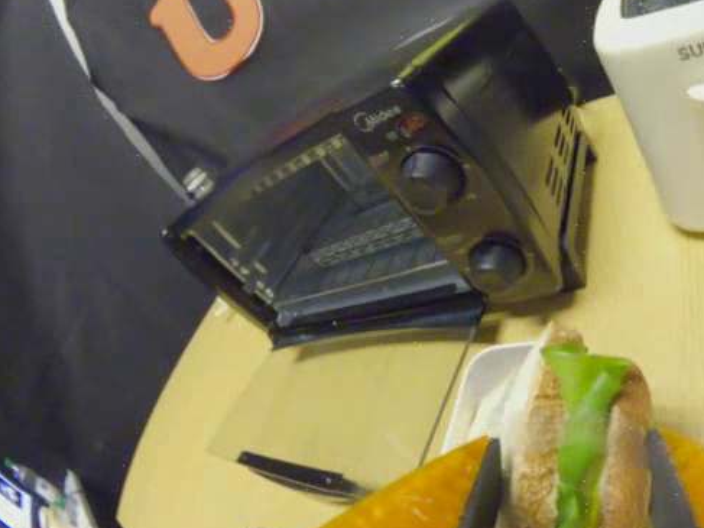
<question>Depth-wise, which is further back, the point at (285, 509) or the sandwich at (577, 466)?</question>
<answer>the point at (285, 509)</answer>
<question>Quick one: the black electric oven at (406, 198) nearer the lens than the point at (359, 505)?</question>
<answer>no</answer>
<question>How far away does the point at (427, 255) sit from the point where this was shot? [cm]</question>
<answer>~36.6 centimetres</answer>
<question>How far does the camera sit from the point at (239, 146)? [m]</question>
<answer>~0.954 metres</answer>
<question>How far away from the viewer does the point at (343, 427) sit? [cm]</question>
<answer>~35.6 centimetres</answer>
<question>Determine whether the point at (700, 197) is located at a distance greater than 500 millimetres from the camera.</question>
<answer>no</answer>
